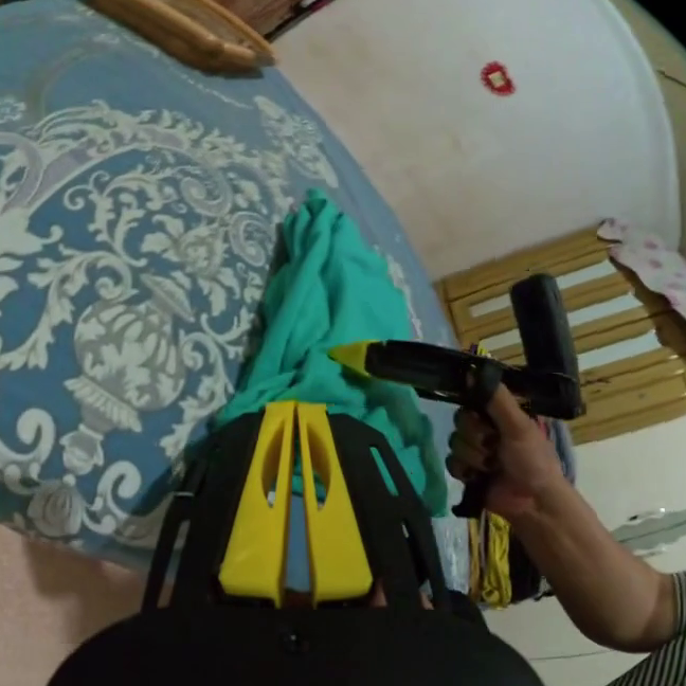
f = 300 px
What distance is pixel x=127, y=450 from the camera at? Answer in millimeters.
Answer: 135
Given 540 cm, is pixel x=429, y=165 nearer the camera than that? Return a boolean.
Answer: true
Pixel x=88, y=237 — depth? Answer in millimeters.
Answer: 163
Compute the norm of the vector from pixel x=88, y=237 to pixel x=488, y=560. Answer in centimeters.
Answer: 114.2
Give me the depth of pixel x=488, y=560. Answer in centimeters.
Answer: 71.7
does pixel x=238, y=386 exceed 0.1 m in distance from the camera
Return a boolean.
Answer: true
